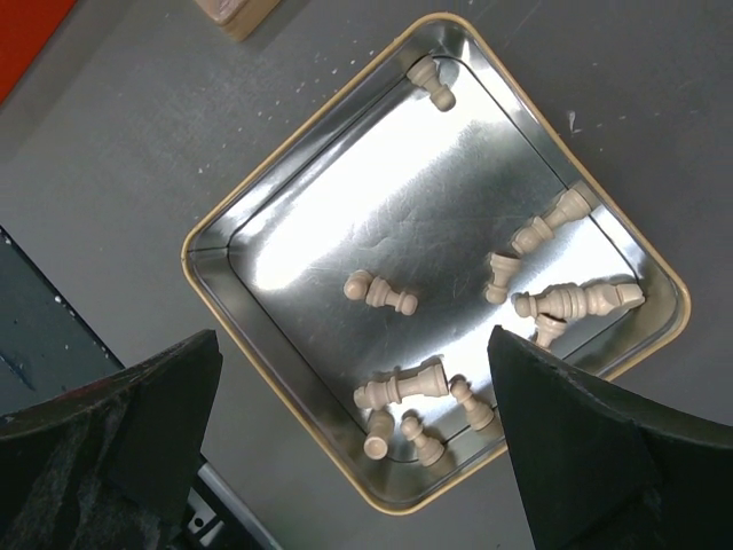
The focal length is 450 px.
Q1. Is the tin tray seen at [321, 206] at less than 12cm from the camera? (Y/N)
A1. N

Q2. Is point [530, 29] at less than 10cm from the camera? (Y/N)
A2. N

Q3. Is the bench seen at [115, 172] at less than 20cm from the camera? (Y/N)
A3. N

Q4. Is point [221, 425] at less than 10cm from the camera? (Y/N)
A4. N

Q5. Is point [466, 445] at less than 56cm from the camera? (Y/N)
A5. Y

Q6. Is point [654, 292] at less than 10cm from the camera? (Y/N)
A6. N

